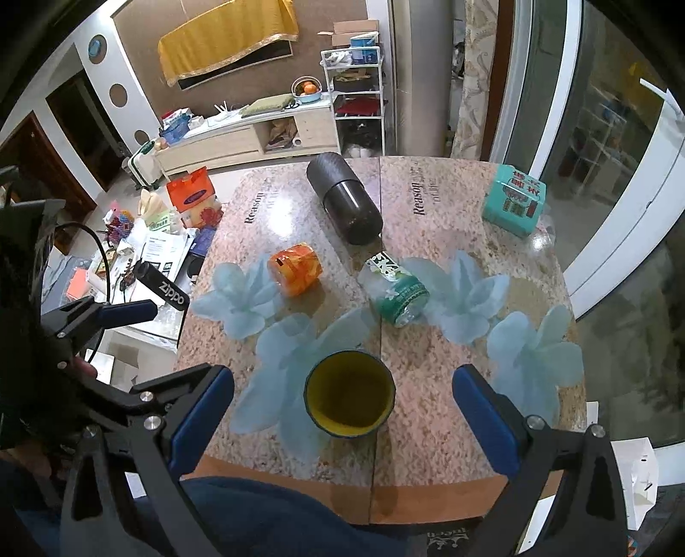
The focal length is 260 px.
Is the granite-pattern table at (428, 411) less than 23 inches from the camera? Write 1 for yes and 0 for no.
1
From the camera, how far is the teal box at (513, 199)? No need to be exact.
13 inches
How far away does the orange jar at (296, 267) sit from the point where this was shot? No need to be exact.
13 inches
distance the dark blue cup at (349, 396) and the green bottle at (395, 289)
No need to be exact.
5 inches
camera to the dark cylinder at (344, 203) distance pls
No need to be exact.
15 inches
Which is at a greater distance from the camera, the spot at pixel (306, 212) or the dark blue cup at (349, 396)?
the spot at pixel (306, 212)
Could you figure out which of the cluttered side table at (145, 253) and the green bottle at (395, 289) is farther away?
the cluttered side table
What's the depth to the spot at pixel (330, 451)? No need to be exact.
11 inches
